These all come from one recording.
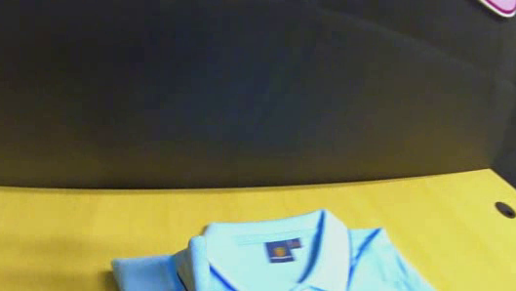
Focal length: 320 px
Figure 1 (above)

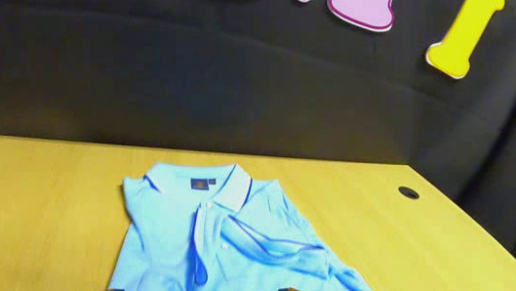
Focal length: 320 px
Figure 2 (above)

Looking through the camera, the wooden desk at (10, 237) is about 24.9cm away.
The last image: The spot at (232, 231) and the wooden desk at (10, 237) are 26.0cm apart.
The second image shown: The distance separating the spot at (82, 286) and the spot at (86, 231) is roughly 8.4cm.
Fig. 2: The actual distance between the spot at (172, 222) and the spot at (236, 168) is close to 17.5cm.
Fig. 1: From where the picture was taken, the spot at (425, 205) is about 39.6cm away.
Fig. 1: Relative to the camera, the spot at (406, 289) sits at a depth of 24.9cm.
